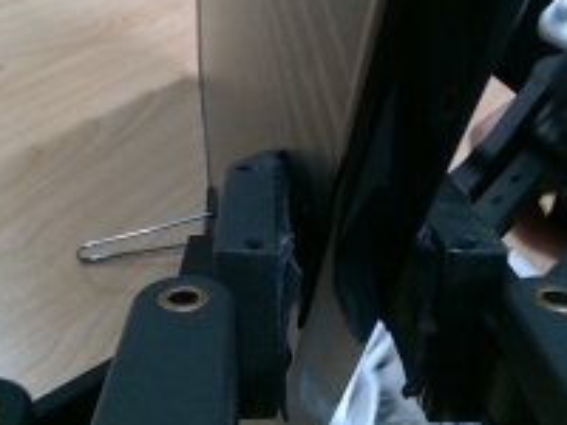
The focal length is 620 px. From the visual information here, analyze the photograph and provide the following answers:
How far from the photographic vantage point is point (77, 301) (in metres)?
0.295

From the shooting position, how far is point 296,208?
0.112 m

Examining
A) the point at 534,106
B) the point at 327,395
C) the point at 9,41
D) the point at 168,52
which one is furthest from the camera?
the point at 168,52

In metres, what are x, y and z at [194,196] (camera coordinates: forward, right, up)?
(0.363, -0.053, 0.009)

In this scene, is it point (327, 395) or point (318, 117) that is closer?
point (318, 117)

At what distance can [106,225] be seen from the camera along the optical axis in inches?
12.88

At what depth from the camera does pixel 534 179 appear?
0.208 metres

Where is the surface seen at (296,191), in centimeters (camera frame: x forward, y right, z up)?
(11.2, 0.2, 0.4)

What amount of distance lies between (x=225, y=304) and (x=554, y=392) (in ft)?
0.119

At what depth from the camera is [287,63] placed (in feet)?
0.384

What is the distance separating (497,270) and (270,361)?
0.104 ft

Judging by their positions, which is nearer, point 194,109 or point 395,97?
point 395,97

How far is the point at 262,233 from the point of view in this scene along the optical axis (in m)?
0.084

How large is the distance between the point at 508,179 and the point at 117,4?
1.093 ft

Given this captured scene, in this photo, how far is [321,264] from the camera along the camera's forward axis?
0.093 metres

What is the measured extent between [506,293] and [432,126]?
0.023 metres

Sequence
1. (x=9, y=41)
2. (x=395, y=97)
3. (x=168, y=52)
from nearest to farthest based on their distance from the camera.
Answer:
1. (x=395, y=97)
2. (x=9, y=41)
3. (x=168, y=52)

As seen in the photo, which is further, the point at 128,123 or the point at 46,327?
the point at 128,123

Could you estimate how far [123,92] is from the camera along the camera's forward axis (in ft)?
1.284

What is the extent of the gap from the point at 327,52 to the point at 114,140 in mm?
301

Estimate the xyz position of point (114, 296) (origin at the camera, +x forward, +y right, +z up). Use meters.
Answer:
(0.305, -0.084, -0.041)

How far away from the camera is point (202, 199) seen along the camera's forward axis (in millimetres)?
365

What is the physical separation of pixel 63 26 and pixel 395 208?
381 mm
